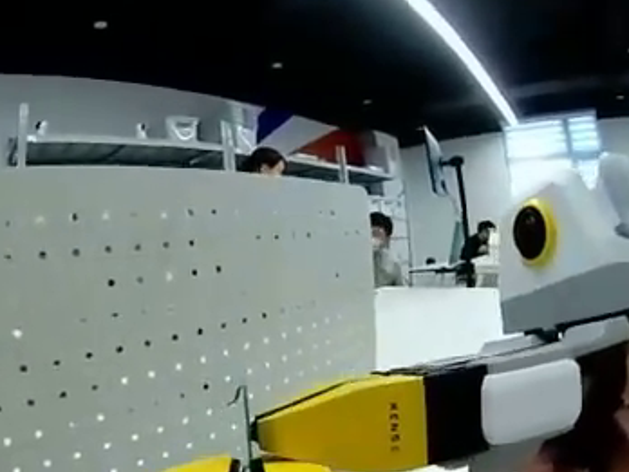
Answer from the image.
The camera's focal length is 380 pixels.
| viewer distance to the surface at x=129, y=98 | 271.7 centimeters |
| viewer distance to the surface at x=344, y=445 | 9.5 centimeters |
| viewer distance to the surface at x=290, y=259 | 40.7 centimeters |
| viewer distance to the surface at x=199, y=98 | 326.5 centimeters |
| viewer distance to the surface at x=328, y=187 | 47.2 centimeters |
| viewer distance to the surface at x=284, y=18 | 260.3 centimeters |
